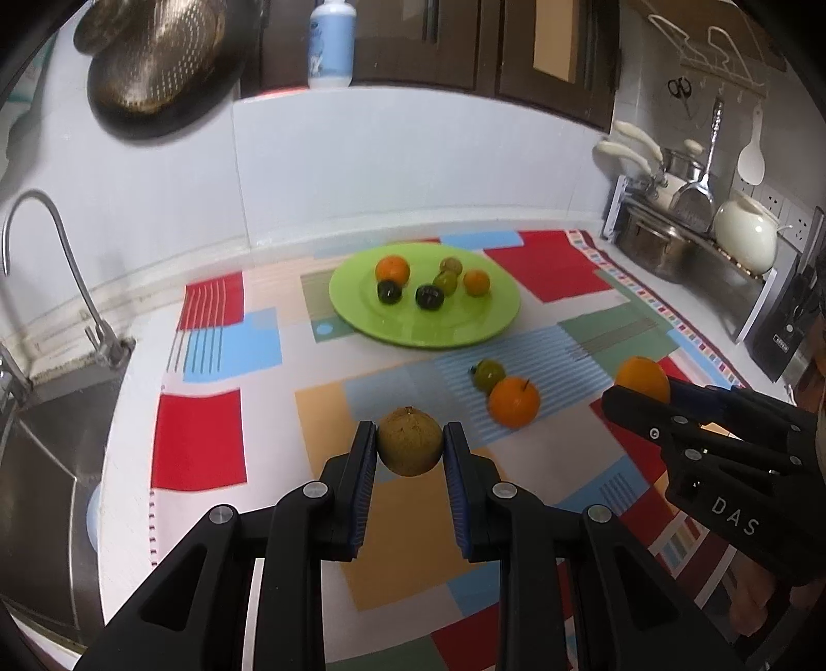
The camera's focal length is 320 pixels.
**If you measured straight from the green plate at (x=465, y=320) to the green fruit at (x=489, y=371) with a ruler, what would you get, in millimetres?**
91 millimeters.

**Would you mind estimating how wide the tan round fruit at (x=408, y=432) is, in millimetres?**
23 millimeters.

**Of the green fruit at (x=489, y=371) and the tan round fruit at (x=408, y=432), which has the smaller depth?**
The tan round fruit.

